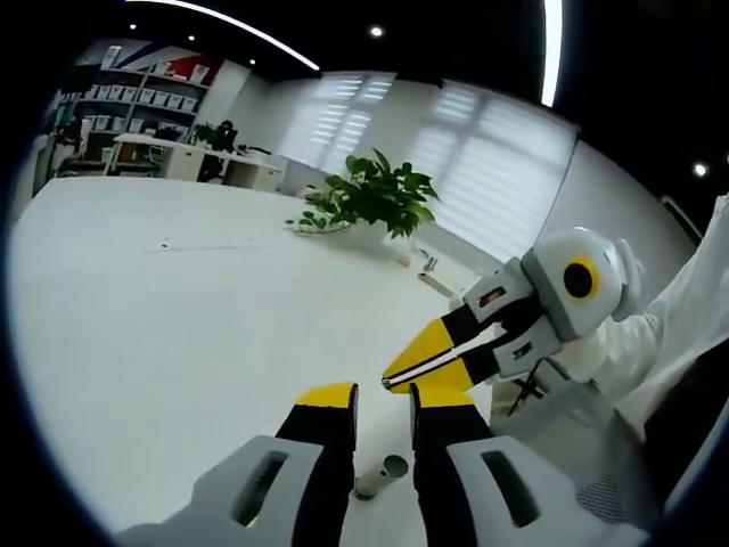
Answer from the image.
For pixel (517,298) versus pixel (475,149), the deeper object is pixel (475,149).
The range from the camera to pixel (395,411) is 0.9 ft.
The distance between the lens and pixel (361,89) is 8.9 ft.
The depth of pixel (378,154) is 2.6 ft.
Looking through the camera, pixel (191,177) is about 6.1 ft away.
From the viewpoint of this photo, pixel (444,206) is 7.7 ft away.
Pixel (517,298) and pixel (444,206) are 7.8 ft apart.
